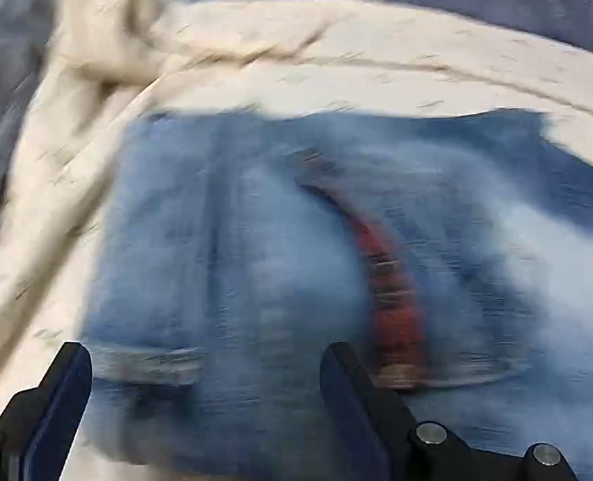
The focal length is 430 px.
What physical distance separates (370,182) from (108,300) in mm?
127

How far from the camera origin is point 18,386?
6.63 inches

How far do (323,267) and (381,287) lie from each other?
0.024 m

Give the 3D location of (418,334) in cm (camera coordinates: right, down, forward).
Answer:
(4.7, 3.4, 15.4)

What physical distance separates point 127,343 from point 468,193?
180mm

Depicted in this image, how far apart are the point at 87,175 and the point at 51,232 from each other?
4.5 cm

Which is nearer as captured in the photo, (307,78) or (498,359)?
(498,359)

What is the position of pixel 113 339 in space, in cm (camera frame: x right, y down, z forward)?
(-7.0, 3.9, 15.2)

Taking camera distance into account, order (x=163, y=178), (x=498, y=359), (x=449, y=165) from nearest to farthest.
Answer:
(x=498, y=359) → (x=163, y=178) → (x=449, y=165)

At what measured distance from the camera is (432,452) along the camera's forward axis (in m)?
0.073

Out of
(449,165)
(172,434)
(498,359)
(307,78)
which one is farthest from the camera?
(307,78)

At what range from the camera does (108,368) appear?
14.7cm

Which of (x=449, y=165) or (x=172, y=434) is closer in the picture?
(x=172, y=434)

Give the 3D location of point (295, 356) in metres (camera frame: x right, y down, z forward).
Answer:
(0.000, 0.041, 0.147)

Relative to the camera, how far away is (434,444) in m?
0.075

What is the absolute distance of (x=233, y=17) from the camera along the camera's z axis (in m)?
0.361

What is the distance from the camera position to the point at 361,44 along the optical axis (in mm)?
357

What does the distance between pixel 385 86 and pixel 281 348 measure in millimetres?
247

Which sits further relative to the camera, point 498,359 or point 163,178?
point 163,178

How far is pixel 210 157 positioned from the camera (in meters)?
0.195

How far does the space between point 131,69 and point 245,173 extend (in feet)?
0.597

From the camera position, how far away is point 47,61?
270 mm

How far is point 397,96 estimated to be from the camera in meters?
0.311
